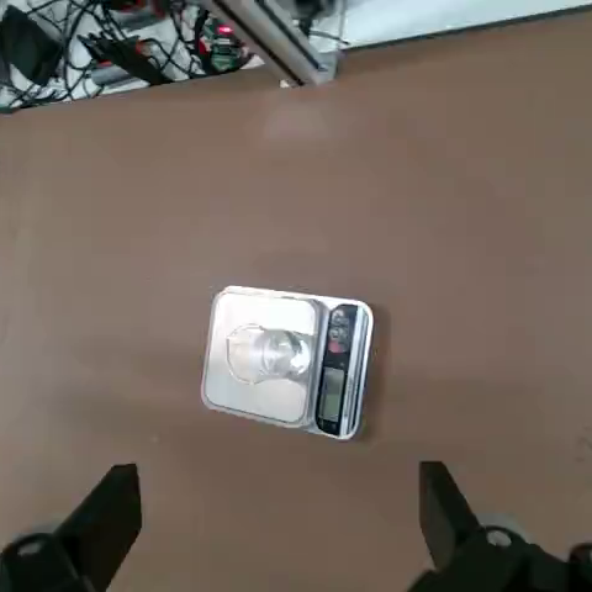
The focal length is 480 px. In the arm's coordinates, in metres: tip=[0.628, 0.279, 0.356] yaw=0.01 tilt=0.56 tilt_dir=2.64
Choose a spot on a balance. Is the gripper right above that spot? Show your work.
Balance: at (287, 352)
Spot straight below the gripper: (476, 399)
Gap right in the image ≈ -0.189 m
Gap up in the image ≈ 0.049 m
Image right, in the arm's axes = (cos(yaw), sin(yaw)) = (cos(0.01), sin(0.01)) = (1.000, 0.010)
Image up, in the arm's axes = (-sin(yaw), cos(yaw)) = (-0.010, 1.000)
Move = gap right · image right + gap up · image up = -0.189 · (1.000, 0.010) + 0.049 · (-0.010, 1.000) = (-0.189, 0.047) m
New position = tip + move = (0.628, 0.279) + (-0.189, 0.047) = (0.439, 0.326) m
Distance to move = √((-0.189)² + 0.047²) = 0.195 m
Lined up (within 0.02 m)? 0.195 ≥ 0.02, so no
